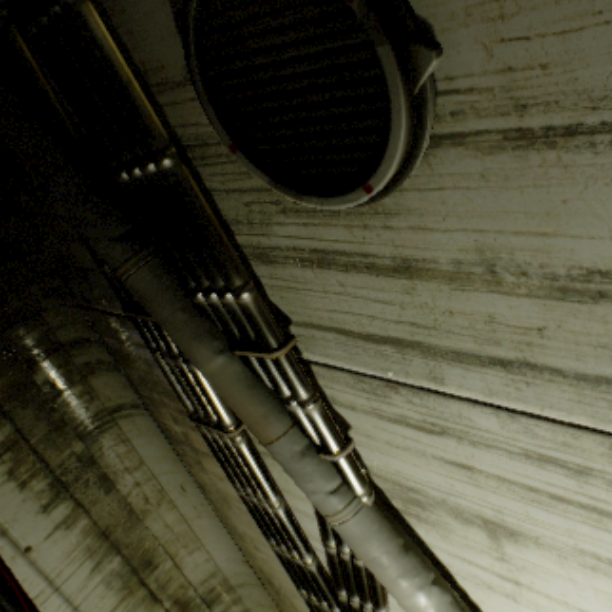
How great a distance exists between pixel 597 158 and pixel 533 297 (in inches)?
18.9

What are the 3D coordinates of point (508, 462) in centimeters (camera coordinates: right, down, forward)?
(76, 58, 226)

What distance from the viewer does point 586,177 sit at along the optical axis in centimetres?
137

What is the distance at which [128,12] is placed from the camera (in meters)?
2.03

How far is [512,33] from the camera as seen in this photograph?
1.27m

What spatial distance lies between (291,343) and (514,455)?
3.20 ft

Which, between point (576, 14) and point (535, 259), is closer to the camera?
point (576, 14)

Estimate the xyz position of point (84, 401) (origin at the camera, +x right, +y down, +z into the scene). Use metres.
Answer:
(-1.65, 0.71, 4.74)

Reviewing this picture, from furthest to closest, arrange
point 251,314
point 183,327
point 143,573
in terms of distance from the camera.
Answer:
point 143,573 > point 183,327 > point 251,314

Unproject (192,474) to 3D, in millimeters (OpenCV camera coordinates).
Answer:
(-891, 1332, 5031)

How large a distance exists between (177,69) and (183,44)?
24cm

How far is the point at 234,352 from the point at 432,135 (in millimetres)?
1505

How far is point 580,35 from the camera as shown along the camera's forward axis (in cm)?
119

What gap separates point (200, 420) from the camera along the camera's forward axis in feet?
12.3

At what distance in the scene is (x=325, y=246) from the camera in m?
2.14

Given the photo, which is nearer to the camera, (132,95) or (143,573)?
(132,95)

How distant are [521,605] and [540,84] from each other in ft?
8.28

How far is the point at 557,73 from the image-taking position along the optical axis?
126 cm

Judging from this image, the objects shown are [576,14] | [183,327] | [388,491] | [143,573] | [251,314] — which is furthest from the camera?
[143,573]

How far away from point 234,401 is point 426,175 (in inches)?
60.5

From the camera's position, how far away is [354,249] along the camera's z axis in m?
2.06

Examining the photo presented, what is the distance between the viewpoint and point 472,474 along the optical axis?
2.46 meters

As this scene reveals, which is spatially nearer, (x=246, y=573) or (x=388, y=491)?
(x=388, y=491)
